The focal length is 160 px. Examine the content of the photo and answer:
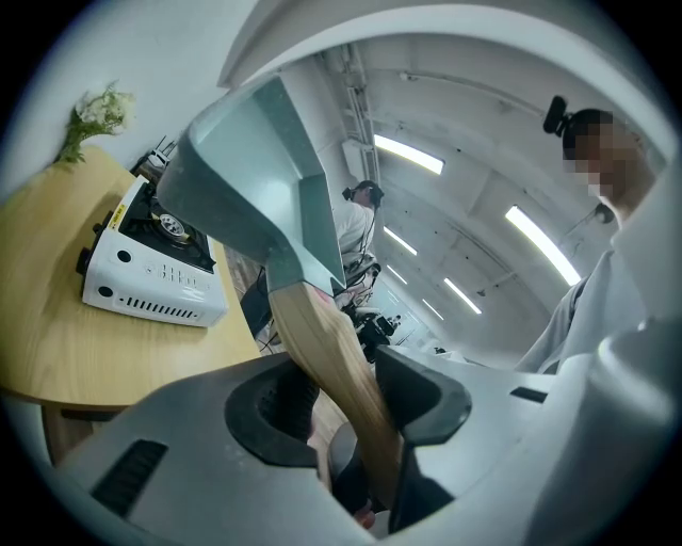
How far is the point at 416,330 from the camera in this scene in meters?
5.63

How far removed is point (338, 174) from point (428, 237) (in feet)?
9.63

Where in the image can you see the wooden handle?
(319, 342)

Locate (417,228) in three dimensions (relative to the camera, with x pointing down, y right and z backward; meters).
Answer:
(-1.215, 2.143, -4.318)

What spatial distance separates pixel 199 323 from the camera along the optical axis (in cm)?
24.3

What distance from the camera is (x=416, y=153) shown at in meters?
1.75

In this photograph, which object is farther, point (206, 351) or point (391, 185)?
point (391, 185)

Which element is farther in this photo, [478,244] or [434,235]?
[434,235]

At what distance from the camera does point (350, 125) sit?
2.66 metres

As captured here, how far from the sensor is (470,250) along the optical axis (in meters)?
3.08

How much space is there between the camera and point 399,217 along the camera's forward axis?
15.207ft

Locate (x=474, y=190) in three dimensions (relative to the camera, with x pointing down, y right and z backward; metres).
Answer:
(-1.253, 2.050, -1.930)

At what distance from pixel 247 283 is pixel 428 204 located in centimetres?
369.0

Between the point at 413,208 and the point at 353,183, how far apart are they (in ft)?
5.71

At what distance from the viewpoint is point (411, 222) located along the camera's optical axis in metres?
4.30

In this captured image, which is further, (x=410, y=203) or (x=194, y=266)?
(x=410, y=203)

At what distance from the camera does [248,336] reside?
377mm

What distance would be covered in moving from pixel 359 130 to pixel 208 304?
3.54 meters
